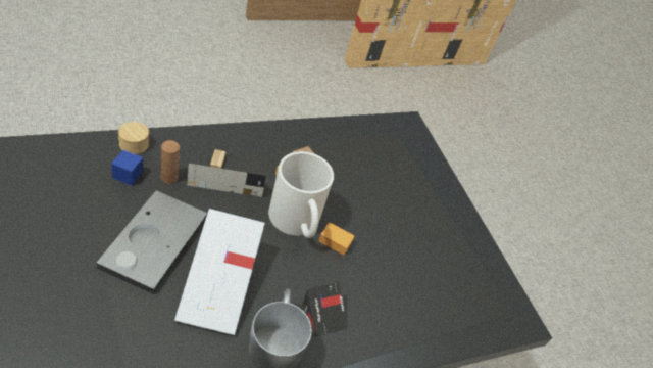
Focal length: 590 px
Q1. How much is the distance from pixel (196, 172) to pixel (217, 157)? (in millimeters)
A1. 72 millimetres

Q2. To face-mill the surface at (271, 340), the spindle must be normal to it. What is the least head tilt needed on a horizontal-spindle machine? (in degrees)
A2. 90 degrees

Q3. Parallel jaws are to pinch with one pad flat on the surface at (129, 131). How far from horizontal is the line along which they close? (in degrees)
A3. 90 degrees

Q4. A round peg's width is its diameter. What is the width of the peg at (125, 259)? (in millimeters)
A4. 26 millimetres

